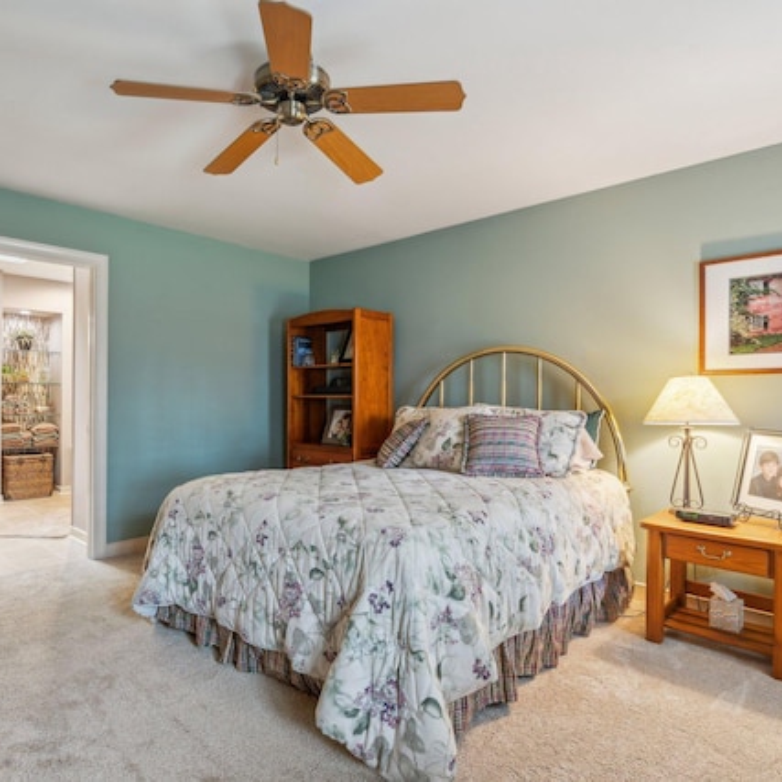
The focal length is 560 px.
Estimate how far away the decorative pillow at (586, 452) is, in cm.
300.2
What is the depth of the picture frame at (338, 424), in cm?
446.9
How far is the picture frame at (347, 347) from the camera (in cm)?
432.8
